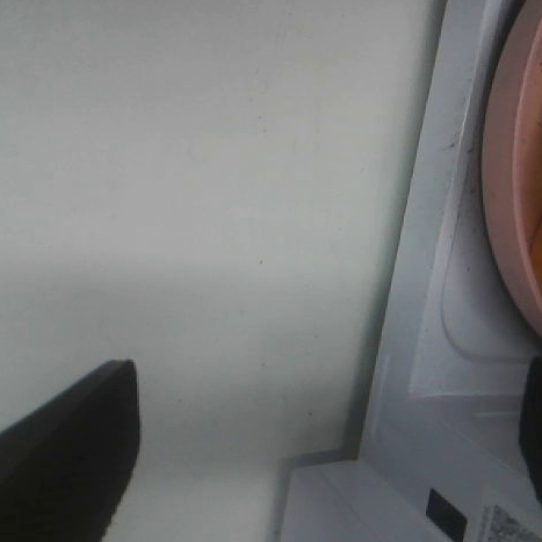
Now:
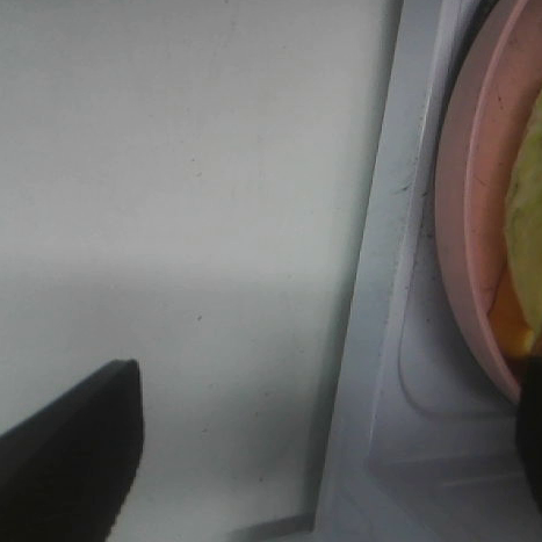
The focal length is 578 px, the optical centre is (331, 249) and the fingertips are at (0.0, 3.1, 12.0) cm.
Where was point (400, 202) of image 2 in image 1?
[447, 158]
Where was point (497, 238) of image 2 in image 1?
[536, 190]
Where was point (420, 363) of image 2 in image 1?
[460, 308]
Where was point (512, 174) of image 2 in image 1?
out of view
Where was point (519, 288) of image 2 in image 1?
out of view
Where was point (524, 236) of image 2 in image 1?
out of view
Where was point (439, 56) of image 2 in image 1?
[487, 24]
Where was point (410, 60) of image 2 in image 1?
[458, 30]
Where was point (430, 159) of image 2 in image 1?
[476, 118]
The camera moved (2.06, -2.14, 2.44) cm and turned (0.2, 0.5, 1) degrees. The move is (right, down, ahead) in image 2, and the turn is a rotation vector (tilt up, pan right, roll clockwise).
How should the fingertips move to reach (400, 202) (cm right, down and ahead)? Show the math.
Same point in image 1: (447, 158)
Lens distortion: small
Corrected for the turn = (447, 158) rotated by (-0.2, -0.5, -1) degrees = (440, 158)
Disparity in y = 158 - 202 = -44 px
Pixels from centre = 158 - 249 = -91 px
Depth = (focal length * move down - pixels from centre * move ahead) / disparity = (578 * (-2.14) - (-91) * 2.44) / (-44) = (-1236.92 - (-222.04)) / (-44) = -1014.88 / (-44) = 23.1 cm
Right of the camera = (x - centre x) * depth / focal length = (400 - 331) * 23.1 / 578 = 2.8 cm
Down from the camera = (y - centre y) * depth / focal length = (202 - 249) * 23.1 / 578 = -1.9 cm
From the fingertips = (right, down, depth) - fingertips = (2.8, -1.9, 23.1) - (0.0, 3.1, 12.0) = (2.8, -5.0, 11.1) cm
Between the fingers? no
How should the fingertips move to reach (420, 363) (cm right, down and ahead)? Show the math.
Same point in image 1: (460, 308)
Lens distortion: small
Corrected for the turn = (460, 308) rotated by (-0.2, -0.5, -1) degrees = (456, 308)
Disparity in y = 308 - 363 = -55 px
Pixels from centre = 308 - 249 = 59 px
Depth = (focal length * move down - pixels from centre * move ahead) / disparity = (578 * (-2.14) - 59 * 2.44) / (-55) = (-1236.92 - 143.96) / (-55) = -1380.88 / (-55) = 25.1 cm
Right of the camera = (x - centre x) * depth / focal length = (420 - 331) * 25.1 / 578 = 3.9 cm
Down from the camera = (y - centre y) * depth / focal length = (363 - 249) * 25.1 / 578 = 5.0 cm
From the fingertips = (right, down, depth) - fingertips = (3.9, 5.0, 25.1) - (0.0, 3.1, 12.0) = (3.9, 1.9, 13.1) cm
Between the fingers? no
